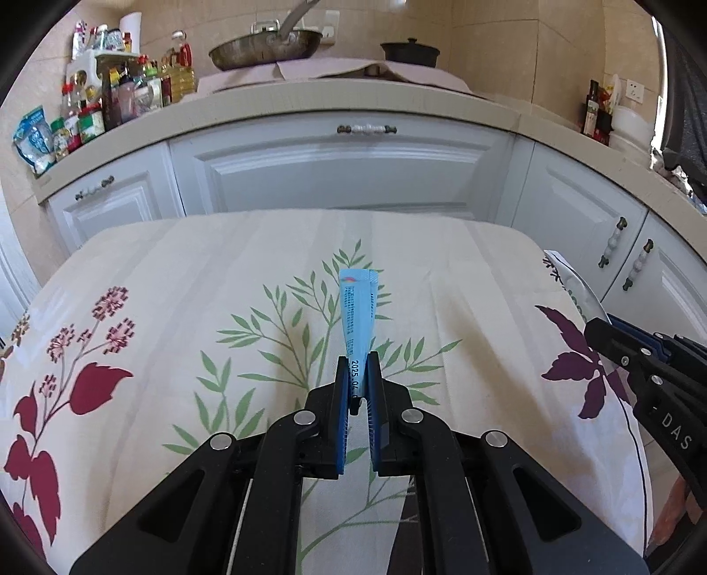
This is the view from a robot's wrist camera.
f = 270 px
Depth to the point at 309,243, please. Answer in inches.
roughly 10.8 inches
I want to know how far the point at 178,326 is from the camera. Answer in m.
roughly 0.186 meters
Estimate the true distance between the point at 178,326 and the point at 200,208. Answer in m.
roughly 0.402 meters
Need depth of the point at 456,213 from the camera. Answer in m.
roughly 0.662 meters
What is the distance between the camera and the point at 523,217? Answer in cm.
roughly 59.7 centimeters
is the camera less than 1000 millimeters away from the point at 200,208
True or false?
true
